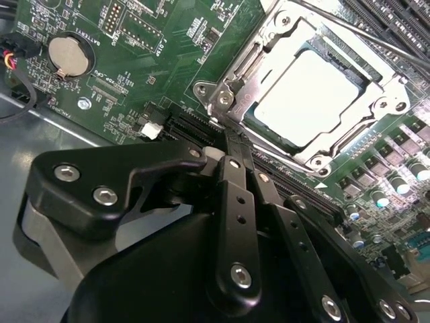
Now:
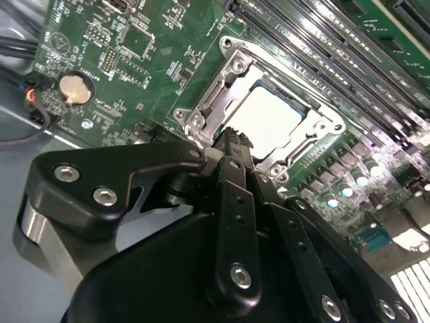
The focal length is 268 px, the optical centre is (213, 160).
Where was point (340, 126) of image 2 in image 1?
[403, 104]
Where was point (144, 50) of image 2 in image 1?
[158, 2]
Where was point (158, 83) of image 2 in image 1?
[176, 49]
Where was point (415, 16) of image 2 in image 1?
out of view
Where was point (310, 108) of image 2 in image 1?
[369, 80]
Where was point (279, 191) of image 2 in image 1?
[316, 187]
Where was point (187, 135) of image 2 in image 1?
[211, 117]
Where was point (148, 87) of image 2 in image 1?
[162, 53]
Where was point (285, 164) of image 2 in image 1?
[329, 154]
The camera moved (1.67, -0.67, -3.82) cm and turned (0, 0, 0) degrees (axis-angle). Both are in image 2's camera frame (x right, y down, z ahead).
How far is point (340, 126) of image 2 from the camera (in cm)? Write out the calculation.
In image 1: (403, 104)
Lens distortion: small
Without the rotation = (403, 104) rotated by (0, 0, 0) degrees = (403, 104)
Disparity in x = 403 - 340 = 63 px
Pixels from centre = 403 - 213 = 190 px
Depth = (focal length * move right - pixels from centre * move ahead) / disparity = (268 * 1.67 - 190 * (-3.82)) / 63 = (447.56 - (-725.8)) / 63 = 1173.36 / 63 = 18.6 cm
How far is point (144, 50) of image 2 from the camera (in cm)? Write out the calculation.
In image 1: (158, 2)
Lens distortion: small
Without the rotation = (158, 2) rotated by (0, 0, 0) degrees = (158, 2)
Disparity in y = 2 - 50 = -48 px
Pixels from centre = 2 - 160 = -158 px
Depth = (focal length * move down - pixels from centre * move ahead) / disparity = (268 * (-0.67) - (-158) * (-3.82)) / (-48) = (-179.56 - 603.56) / (-48) = -783.12 / (-48) = 16.3 cm
